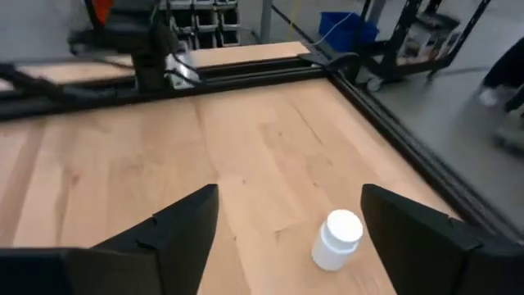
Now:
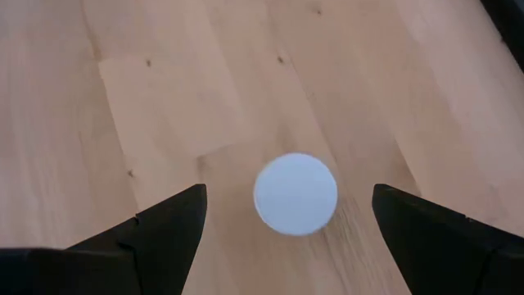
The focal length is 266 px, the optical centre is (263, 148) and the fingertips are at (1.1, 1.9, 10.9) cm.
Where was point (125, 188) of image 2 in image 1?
[232, 247]
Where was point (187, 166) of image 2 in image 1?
[269, 236]
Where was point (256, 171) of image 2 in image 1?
[310, 239]
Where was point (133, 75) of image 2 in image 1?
[236, 187]
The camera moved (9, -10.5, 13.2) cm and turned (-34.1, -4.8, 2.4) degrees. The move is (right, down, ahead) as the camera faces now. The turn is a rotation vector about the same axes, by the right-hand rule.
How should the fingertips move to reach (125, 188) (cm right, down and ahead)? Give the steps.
In image 1: (232, 247)
Lens distortion: small
Corrected for the turn = (232, 247) rotated by (34.1, 4.8, -2.4) degrees = (256, 84)
Parallax in x = 256 - 125 = 131 px
Pixels from centre = 256 - 263 = -7 px
Depth = (focal length * move right - pixels from centre * move ahead) / parallax = (266 * 9 - (-7) * 13.2) / 131 = (2394 - (-92.4)) / 131 = 2486.4 / 131 = 19.0 cm
Right of the camera = (x - centre x) * depth / focal length = (125 - 263) * 19.0 / 266 = -9.9 cm
Down from the camera = (y - centre y) * depth / focal length = (188 - 148) * 19.0 / 266 = 2.9 cm
From the fingertips = (right, down, depth) - fingertips = (-9.9, 2.9, 19.0) - (1.1, 1.9, 10.9) = (-11.0, 1.0, 8.1) cm
Is that point where the fingertips would close? no
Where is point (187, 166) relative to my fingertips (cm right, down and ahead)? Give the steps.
In image 1: (269, 236)
Lens distortion: small
Corrected for the turn = (269, 236) rotated by (34.1, 4.8, -2.4) degrees = (292, 72)
Parallax in x = 292 - 187 = 105 px
Pixels from centre = 292 - 263 = 29 px
Depth = (focal length * move right - pixels from centre * move ahead) / parallax = (266 * 9 - 29 * 13.2) / 105 = (2394 - 382.8) / 105 = 2011.2 / 105 = 19.2 cm
Right of the camera = (x - centre x) * depth / focal length = (187 - 263) * 19.2 / 266 = -5.5 cm
Down from the camera = (y - centre y) * depth / focal length = (166 - 148) * 19.2 / 266 = 1.3 cm
From the fingertips = (right, down, depth) - fingertips = (-5.5, 1.3, 19.2) - (1.1, 1.9, 10.9) = (-6.6, -0.6, 8.3) cm
Is that point where the fingertips would close? no
